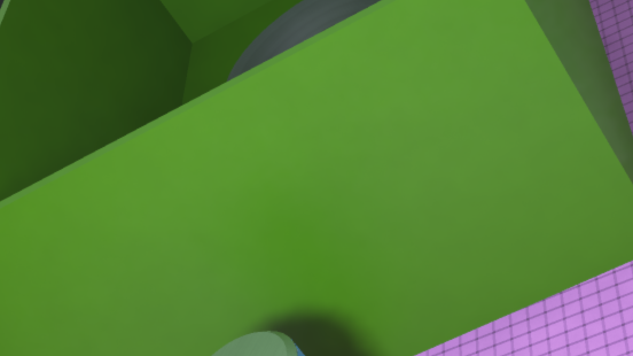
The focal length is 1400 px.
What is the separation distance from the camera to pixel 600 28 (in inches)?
40.58

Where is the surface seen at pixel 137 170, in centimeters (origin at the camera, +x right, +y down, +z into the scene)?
(-10.1, -0.4, 79.2)

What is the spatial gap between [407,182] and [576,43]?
15.0cm

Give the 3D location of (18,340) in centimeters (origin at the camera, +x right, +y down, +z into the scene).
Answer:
(-18.3, 10.0, 86.6)

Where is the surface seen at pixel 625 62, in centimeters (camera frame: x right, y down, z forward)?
(21.6, -8.0, 98.0)

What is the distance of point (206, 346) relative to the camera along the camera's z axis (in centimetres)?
86.7

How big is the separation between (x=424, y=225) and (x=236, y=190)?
11.1 centimetres

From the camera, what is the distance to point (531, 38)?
741mm

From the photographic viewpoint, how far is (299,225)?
2.668 ft

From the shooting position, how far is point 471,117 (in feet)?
2.526

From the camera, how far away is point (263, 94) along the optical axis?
763mm

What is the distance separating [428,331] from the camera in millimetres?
858

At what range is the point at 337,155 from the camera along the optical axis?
78.5 centimetres

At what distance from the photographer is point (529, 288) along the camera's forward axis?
0.838m

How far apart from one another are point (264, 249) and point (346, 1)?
1.605ft
